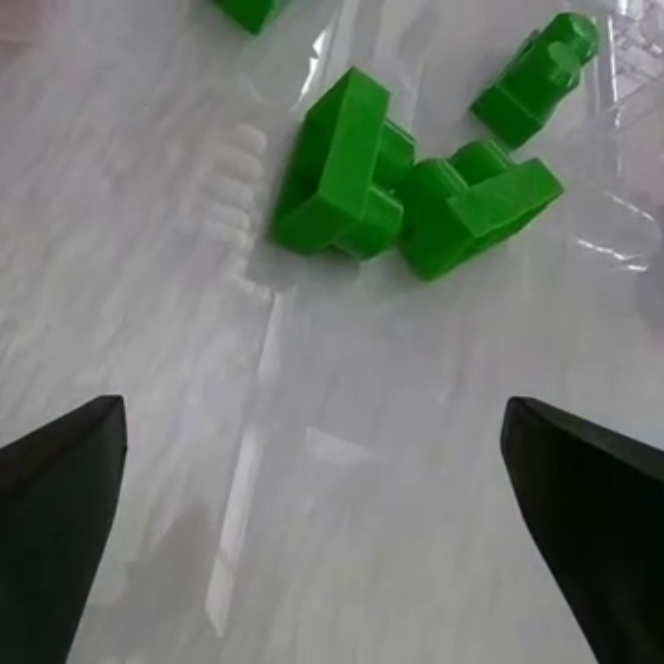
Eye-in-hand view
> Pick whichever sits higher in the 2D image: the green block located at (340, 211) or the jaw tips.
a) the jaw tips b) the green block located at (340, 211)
b) the green block located at (340, 211)
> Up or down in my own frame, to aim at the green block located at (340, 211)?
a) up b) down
a) up
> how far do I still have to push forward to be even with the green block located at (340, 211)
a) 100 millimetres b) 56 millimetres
a) 100 millimetres
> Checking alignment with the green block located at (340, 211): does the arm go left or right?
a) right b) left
a) right
